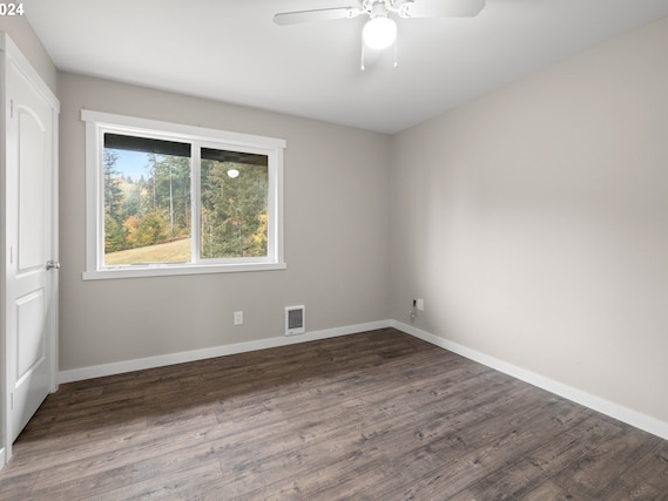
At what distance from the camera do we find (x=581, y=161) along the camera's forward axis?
7.51ft

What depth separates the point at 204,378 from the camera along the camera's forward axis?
9.15 ft

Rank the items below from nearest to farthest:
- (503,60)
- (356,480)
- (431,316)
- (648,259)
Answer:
(356,480) → (648,259) → (503,60) → (431,316)

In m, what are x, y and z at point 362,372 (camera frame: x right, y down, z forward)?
(0.26, 1.08, 2.88)

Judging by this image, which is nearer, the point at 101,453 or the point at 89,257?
the point at 101,453

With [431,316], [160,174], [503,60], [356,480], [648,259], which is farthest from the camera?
[431,316]

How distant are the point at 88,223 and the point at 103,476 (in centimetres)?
192

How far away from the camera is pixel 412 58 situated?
94.1 inches

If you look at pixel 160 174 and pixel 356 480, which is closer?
pixel 356 480

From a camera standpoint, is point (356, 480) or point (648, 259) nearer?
point (356, 480)

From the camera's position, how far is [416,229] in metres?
3.84

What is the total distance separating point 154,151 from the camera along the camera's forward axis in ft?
10.1

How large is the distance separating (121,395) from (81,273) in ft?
3.41

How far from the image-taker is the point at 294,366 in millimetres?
3020

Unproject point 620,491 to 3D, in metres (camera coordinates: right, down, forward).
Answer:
(1.37, 1.15, 1.51)

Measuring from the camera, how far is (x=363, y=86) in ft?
9.37

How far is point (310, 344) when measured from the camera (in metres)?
3.60

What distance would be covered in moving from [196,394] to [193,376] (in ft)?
1.15

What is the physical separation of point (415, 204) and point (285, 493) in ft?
10.1

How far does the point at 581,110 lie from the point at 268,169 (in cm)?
281

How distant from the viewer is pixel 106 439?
1985 millimetres

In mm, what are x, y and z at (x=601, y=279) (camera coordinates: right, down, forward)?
(1856, 204, 2189)

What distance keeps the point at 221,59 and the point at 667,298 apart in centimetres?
337
